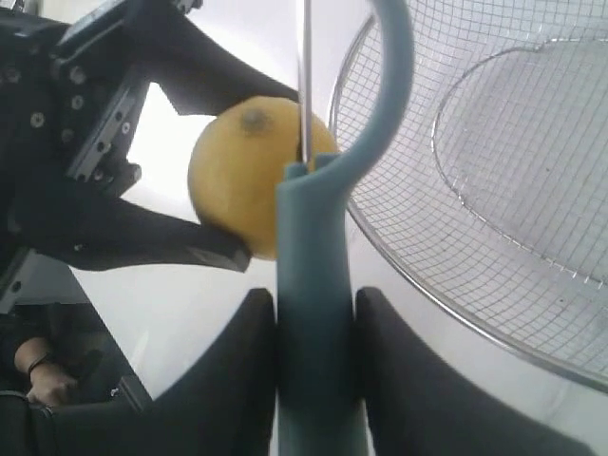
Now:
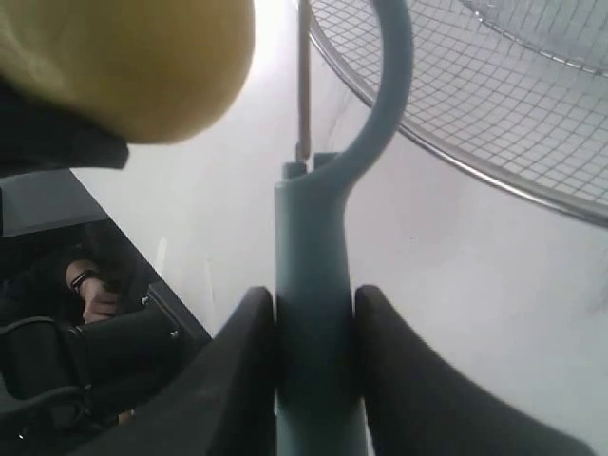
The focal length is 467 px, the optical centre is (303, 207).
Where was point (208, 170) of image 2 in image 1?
[211, 275]
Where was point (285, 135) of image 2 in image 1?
hidden
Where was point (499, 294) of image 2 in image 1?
hidden
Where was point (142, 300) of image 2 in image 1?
[112, 392]
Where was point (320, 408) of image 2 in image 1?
moved
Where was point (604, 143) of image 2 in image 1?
[546, 309]
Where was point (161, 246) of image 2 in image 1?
[141, 339]
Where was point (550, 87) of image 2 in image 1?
[509, 261]
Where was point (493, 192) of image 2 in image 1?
[463, 333]
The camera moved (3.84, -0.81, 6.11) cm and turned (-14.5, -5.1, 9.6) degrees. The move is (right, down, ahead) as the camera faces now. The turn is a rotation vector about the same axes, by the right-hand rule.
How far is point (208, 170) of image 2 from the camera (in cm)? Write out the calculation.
Same point in image 1: (211, 275)
Lens distortion: small
With the camera's turn undone = (211, 275) rotated by (14.5, 5.1, -9.6) degrees = (257, 167)
Shift in x = 257 - 208 = 49 px
Pixels from centre = 257 - 303 = -46 px
Depth = (focal length * move right - pixels from centre * move ahead) / shift = (467 * 3.84 - (-46) * 6.11) / 49 = (1793.28 - (-281.06)) / 49 = 2074.34 / 49 = 42.3 cm
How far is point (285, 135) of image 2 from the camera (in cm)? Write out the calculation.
Same point in image 1: hidden, so can't triangulate
Depth: about 34.7 cm
